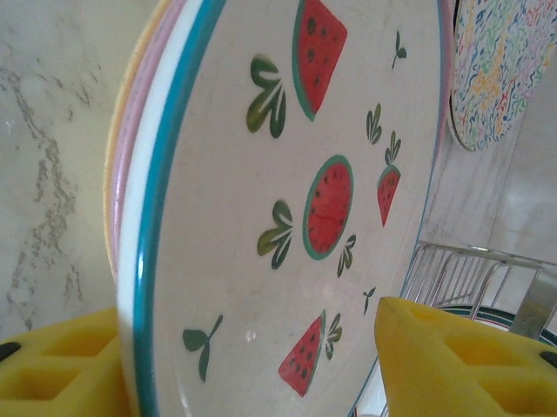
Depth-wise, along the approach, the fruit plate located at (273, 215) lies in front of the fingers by 27 millimetres.
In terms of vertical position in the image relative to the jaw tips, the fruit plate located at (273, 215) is further up.
